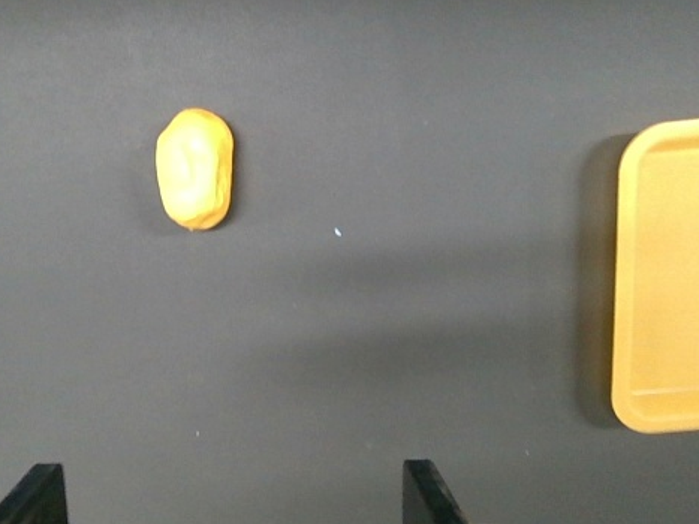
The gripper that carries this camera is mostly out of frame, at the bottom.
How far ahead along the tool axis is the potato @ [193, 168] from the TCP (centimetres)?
28.5 cm
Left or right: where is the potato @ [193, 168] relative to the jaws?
left
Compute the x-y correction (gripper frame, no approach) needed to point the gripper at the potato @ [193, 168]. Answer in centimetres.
5.0 cm left / 12.2 cm up
